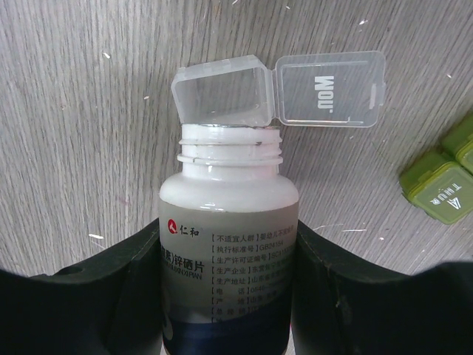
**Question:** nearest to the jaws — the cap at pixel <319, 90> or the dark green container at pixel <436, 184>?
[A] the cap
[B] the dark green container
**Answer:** [A]

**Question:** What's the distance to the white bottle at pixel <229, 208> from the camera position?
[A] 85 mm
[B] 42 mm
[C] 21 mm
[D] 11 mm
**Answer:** [A]

